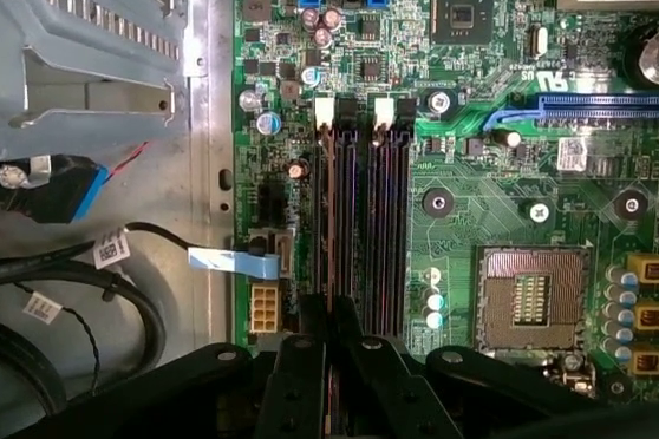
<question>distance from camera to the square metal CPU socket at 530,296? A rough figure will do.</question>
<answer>187 mm.</answer>
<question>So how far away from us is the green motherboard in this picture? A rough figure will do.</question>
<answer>177 mm.</answer>
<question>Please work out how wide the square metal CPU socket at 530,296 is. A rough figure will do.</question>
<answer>43 mm.</answer>
